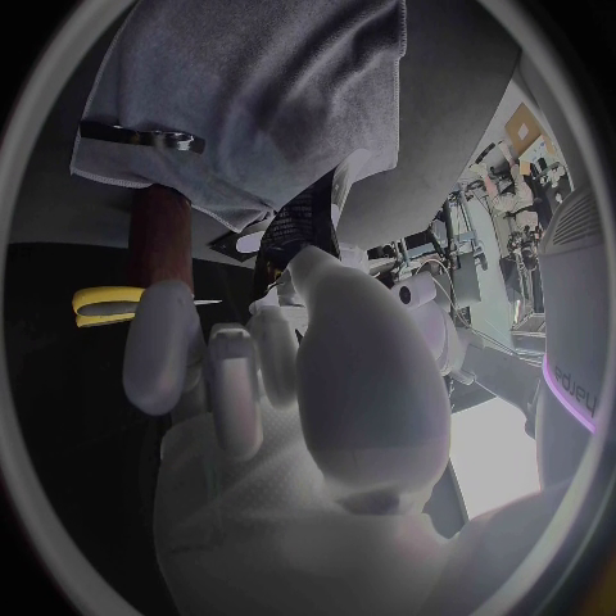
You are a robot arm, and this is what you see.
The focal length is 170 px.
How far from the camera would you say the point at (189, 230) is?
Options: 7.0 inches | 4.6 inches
7.0 inches
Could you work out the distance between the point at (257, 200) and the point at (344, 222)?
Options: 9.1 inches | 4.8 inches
9.1 inches
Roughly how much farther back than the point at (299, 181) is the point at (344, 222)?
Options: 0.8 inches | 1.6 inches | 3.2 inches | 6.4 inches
6.4 inches
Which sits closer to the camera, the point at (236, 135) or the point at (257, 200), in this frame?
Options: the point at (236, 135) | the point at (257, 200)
the point at (236, 135)
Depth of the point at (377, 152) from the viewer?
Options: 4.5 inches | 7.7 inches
7.7 inches
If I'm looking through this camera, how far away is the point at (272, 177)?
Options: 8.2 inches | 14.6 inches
8.2 inches
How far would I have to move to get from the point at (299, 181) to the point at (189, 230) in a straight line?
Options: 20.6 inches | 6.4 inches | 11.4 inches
6.4 inches
